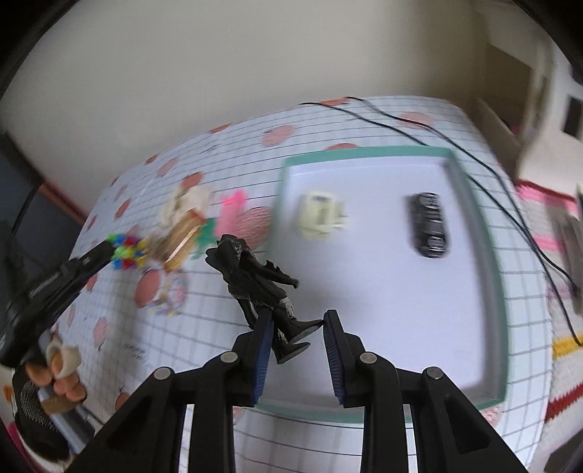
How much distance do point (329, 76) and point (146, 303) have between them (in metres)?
0.568

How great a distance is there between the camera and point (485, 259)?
6.50 inches

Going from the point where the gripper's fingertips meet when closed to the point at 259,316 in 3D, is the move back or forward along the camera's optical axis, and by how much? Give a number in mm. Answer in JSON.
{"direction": "back", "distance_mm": 20}

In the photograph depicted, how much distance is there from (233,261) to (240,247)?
12mm

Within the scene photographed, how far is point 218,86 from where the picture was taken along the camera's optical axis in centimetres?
41.0

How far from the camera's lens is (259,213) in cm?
29.5

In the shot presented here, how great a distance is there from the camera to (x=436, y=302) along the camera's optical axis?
17.7 cm

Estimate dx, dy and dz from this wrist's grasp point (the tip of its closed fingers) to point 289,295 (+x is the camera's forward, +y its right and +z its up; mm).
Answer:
(97, -7, -3)

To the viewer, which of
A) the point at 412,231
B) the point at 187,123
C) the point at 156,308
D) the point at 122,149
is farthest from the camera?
the point at 122,149

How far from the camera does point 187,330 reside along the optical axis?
246mm

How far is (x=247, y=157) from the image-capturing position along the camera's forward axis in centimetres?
37.2

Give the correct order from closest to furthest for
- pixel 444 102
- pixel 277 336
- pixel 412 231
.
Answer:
pixel 277 336, pixel 412 231, pixel 444 102

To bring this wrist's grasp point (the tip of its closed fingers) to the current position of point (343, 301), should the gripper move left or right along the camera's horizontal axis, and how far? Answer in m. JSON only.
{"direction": "right", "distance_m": 0.044}

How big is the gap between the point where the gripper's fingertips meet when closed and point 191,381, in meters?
0.075

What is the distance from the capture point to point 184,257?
29.4 centimetres

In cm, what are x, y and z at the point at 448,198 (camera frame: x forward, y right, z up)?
(21.9, 18.5, 7.1)

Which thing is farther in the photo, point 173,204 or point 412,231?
point 173,204

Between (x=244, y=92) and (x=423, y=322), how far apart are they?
1.889ft

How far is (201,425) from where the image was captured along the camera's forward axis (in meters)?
0.045

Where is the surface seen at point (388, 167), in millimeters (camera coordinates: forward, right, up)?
(263, 123, 118)

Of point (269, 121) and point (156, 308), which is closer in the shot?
point (156, 308)

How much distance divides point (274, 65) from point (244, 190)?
0.325m

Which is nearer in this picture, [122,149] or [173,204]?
[173,204]

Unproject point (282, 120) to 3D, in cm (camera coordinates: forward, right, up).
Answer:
(40.8, -2.8, 28.7)

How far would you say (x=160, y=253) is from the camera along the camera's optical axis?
0.930 feet

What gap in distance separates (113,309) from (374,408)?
17.85 inches
